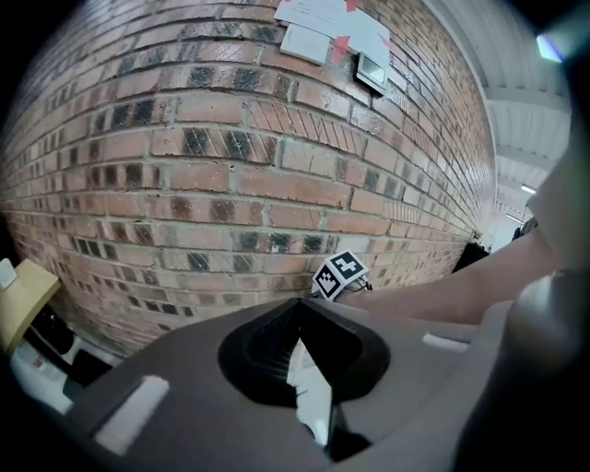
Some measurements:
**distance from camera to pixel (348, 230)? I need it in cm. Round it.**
It's roughly 34 cm from the lens.

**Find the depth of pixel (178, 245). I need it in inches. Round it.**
Estimated at 9 in.

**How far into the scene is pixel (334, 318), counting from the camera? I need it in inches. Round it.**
3 in from the camera.

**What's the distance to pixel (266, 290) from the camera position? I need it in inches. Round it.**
14 in, roughly.

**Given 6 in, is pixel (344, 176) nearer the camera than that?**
No.

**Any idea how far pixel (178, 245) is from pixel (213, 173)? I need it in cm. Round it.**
approx 17 cm

